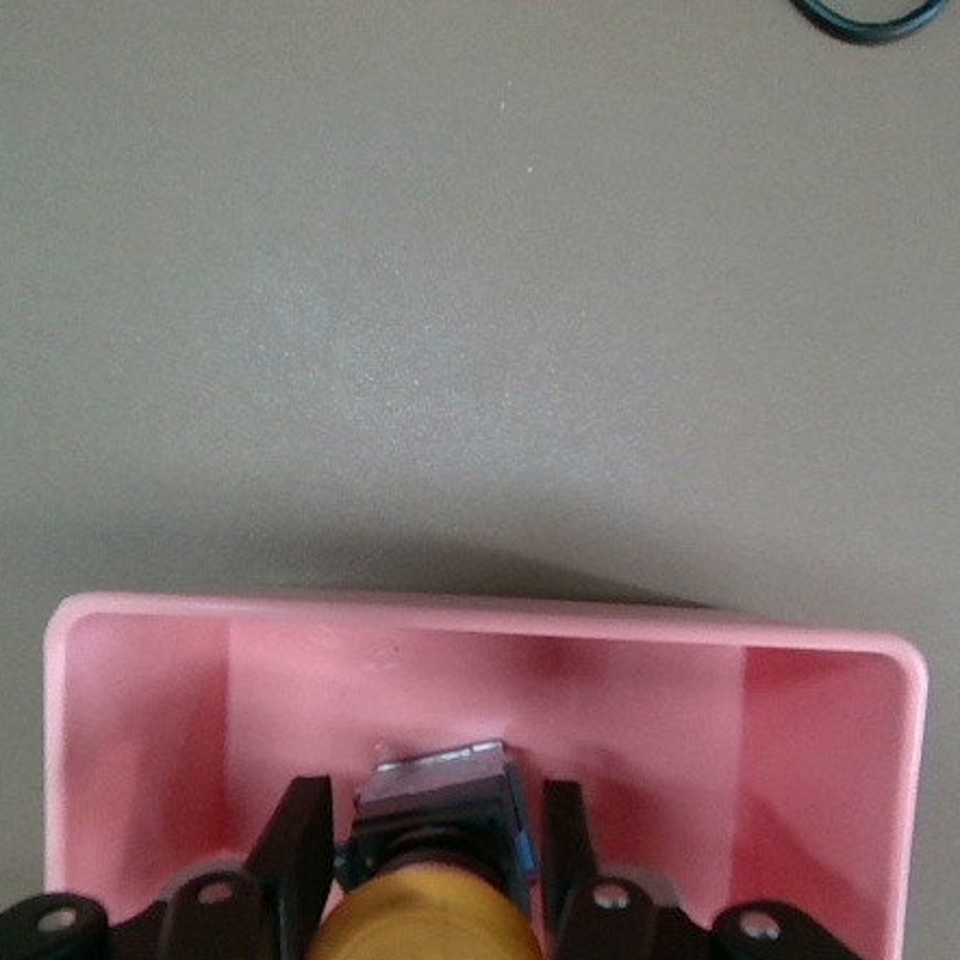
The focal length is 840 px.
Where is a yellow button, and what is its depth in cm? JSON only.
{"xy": [426, 956], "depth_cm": 12.6}
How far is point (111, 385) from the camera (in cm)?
20.3
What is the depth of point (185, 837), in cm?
18.3
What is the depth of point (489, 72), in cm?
20.0
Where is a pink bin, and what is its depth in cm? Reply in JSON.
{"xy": [743, 754], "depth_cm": 20.5}
